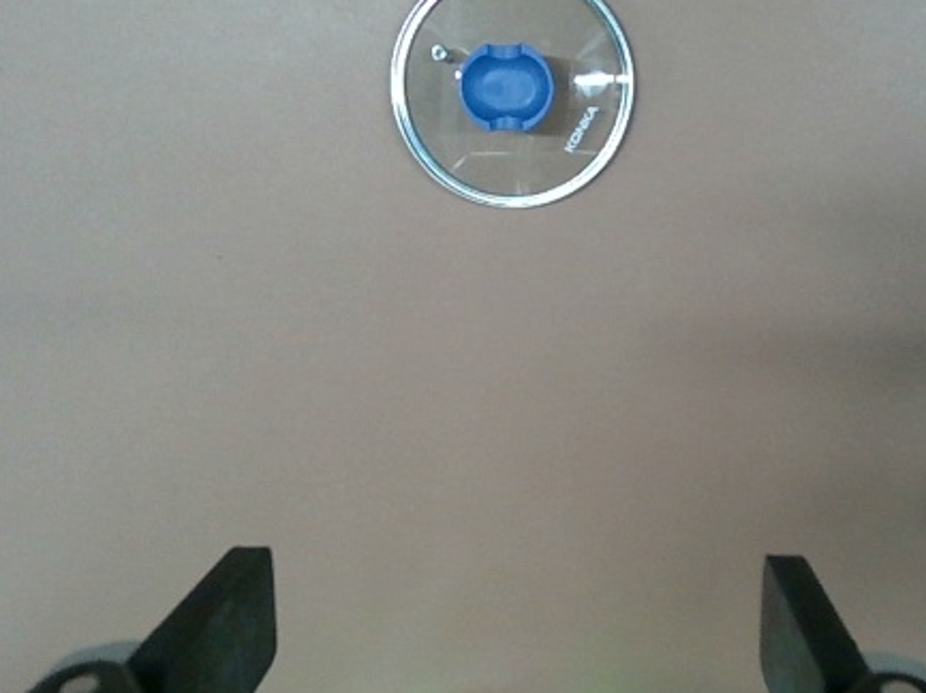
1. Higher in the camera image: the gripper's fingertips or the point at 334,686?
the gripper's fingertips
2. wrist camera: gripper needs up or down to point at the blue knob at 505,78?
up
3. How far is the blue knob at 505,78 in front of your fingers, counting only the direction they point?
38.9 cm
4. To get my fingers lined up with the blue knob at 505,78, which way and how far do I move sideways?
left by 3.3 cm
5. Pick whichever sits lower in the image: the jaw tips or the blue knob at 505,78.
the jaw tips
